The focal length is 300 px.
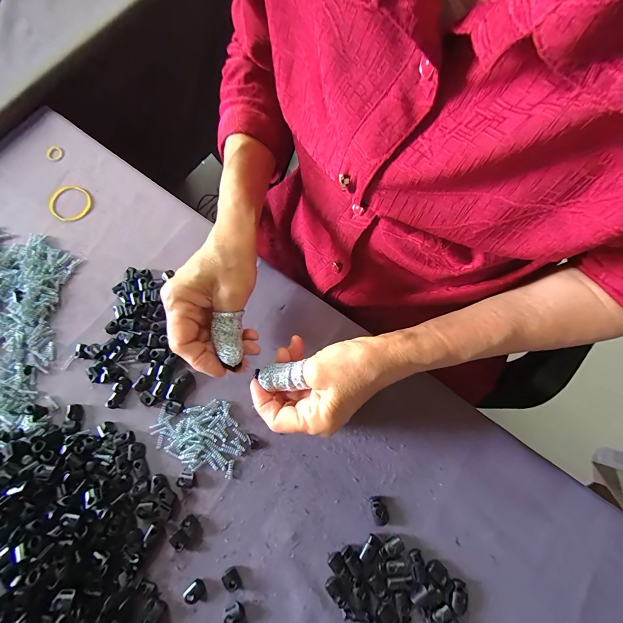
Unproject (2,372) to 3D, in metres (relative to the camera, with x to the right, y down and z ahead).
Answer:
(-0.308, 0.061, 0.298)

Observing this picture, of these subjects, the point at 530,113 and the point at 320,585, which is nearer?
the point at 530,113

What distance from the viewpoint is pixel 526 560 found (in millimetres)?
247

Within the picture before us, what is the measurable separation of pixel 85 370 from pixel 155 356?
0.242ft

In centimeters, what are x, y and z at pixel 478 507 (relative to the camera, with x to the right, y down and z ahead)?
(14.2, 16.6, 25.3)

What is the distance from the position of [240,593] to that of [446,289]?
30.8 cm

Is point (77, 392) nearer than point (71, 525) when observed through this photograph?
No

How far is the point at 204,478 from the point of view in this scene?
0.873 ft

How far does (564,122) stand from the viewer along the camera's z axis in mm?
126

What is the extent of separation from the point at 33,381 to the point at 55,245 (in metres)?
0.150

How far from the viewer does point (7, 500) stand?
0.239 meters

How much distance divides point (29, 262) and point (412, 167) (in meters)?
0.393

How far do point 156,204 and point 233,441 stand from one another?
0.274 metres

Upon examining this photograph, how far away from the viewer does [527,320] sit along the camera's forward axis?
229 millimetres

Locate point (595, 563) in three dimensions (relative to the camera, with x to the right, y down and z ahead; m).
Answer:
(0.231, 0.205, 0.243)

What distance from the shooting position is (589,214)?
0.160 metres

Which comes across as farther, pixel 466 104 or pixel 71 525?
pixel 71 525

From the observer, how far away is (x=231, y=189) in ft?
0.826

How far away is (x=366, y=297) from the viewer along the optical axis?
304 mm

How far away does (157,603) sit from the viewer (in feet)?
0.797

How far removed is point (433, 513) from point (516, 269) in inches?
8.48

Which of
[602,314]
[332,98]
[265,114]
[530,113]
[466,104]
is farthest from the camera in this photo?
[265,114]

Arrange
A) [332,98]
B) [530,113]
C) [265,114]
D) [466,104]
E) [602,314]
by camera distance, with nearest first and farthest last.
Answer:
[530,113], [466,104], [332,98], [602,314], [265,114]
